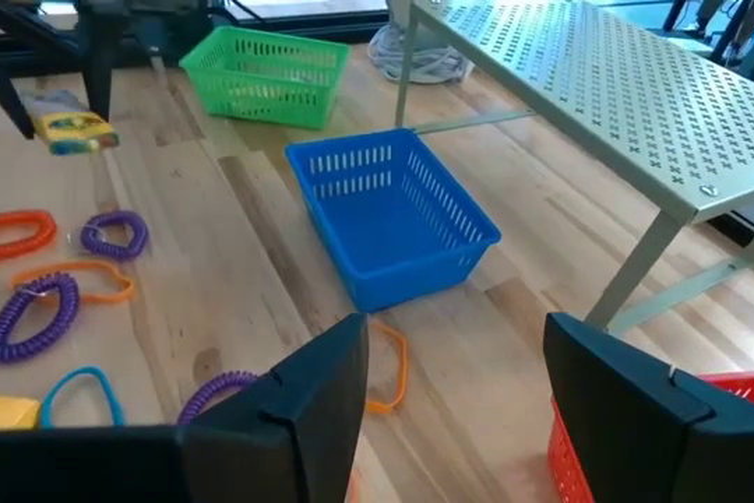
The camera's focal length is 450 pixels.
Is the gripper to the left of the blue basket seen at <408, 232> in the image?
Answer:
nope
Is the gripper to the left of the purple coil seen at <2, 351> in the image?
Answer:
nope
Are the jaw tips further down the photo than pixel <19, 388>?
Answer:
nope
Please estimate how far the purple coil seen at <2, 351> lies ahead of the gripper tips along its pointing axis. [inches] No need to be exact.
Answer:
~5 inches
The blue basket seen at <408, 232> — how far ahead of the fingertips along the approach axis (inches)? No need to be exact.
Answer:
~11 inches
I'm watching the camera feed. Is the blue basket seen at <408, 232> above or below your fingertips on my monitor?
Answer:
above
